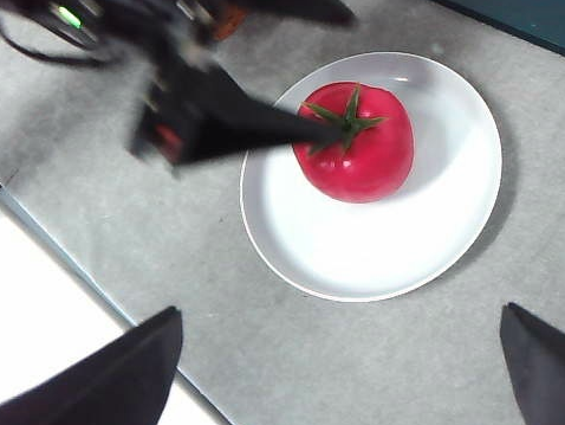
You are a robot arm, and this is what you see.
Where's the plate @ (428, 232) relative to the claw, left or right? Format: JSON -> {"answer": "right"}
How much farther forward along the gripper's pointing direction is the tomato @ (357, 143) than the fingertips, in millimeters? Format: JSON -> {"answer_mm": 202}
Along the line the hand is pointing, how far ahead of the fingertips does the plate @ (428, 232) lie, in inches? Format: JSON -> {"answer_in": 8.4}
